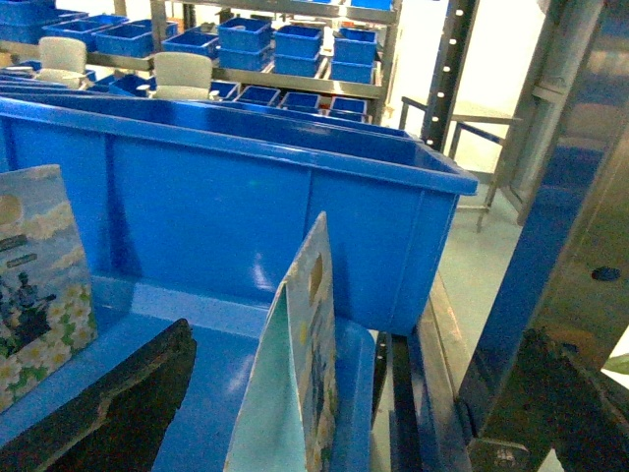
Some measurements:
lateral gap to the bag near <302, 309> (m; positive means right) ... -0.02
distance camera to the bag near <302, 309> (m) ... 0.19
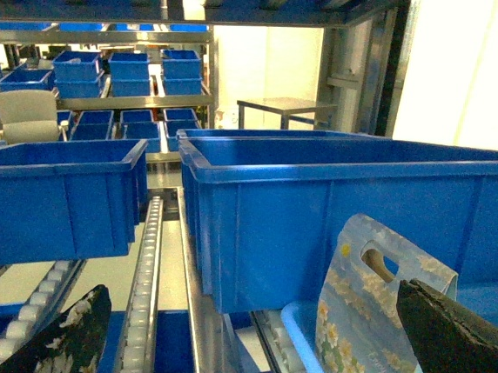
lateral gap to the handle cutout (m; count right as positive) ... 0.11
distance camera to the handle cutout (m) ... 0.27
